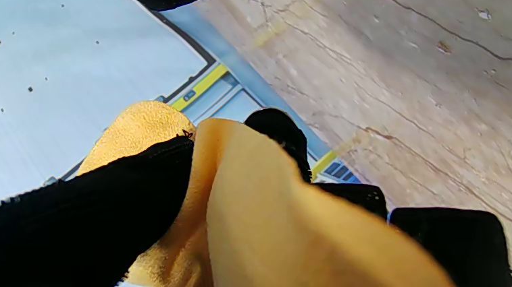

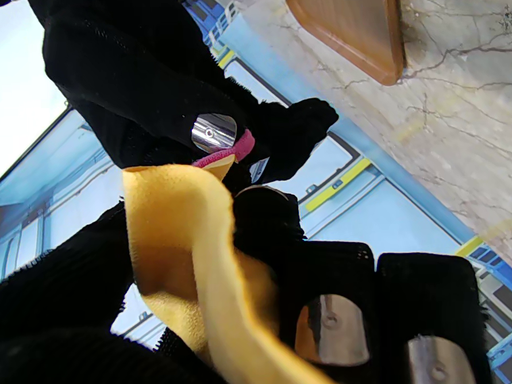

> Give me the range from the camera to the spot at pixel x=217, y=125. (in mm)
113 mm
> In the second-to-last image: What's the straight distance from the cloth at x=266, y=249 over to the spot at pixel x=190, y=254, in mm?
21 mm
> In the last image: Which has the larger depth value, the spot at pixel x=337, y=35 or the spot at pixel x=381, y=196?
the spot at pixel x=381, y=196
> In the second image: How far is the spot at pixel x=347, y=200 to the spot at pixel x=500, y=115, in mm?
317 mm
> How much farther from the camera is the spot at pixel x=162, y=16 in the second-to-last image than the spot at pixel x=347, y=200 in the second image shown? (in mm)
83 mm
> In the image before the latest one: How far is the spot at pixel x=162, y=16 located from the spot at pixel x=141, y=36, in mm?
51 mm
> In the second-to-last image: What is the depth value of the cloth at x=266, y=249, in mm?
71 mm
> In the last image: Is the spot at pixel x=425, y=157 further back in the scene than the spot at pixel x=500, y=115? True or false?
true
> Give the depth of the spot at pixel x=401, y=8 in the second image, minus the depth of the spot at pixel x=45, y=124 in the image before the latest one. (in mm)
-304 mm
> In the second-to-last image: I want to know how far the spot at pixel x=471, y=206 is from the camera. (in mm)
256 mm
